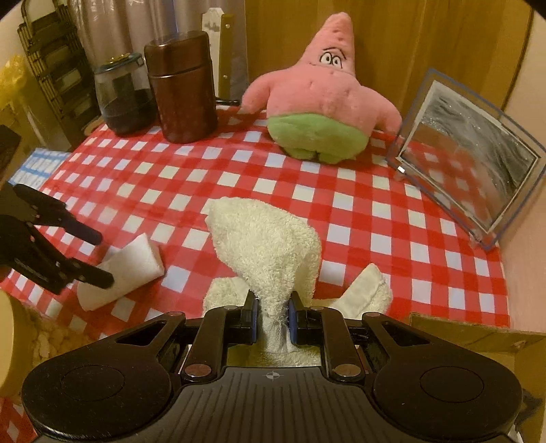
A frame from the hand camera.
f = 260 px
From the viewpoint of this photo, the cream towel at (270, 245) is 0.15 metres away.
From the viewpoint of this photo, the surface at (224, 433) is 0.04 metres away.
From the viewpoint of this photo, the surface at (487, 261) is 0.27 metres away.
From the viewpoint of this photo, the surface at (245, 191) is 0.34 metres away.
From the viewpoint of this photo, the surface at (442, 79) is 0.25 metres away.
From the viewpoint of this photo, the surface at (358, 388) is 0.05 metres away.
